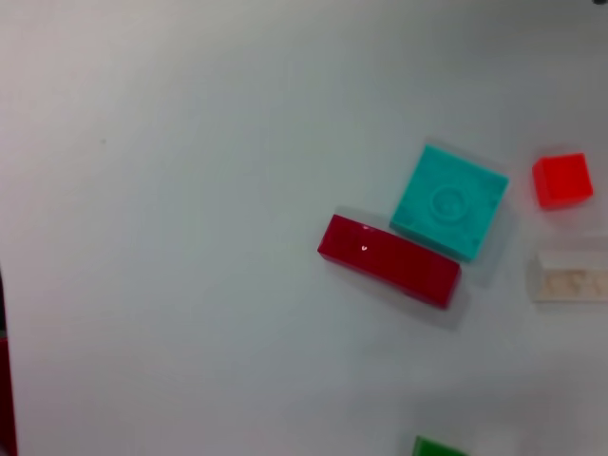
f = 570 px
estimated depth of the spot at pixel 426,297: 19.7 cm
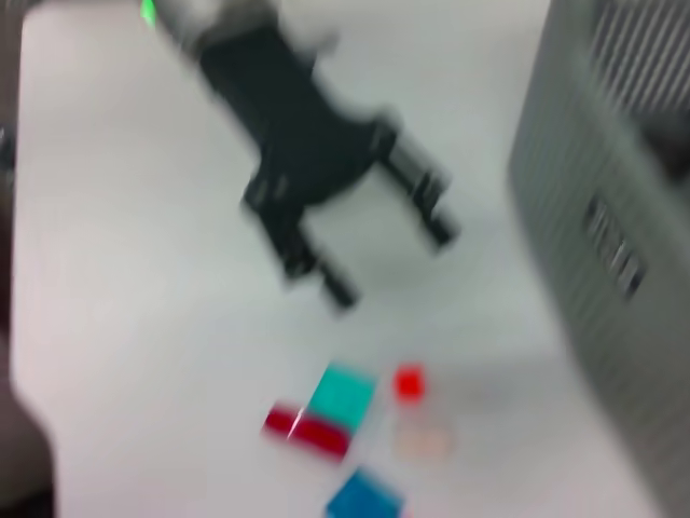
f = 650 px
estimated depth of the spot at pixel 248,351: 41.1 cm
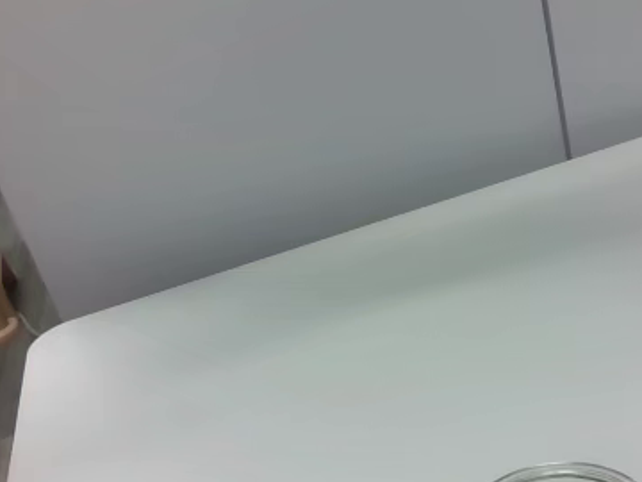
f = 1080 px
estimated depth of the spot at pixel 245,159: 74.8 cm
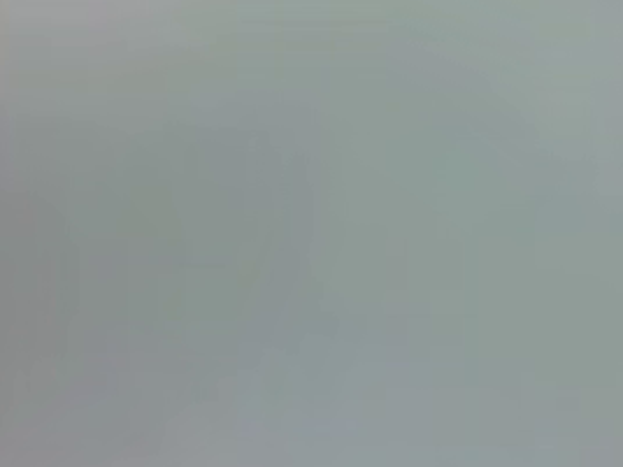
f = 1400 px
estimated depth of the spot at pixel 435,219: 22.1 cm
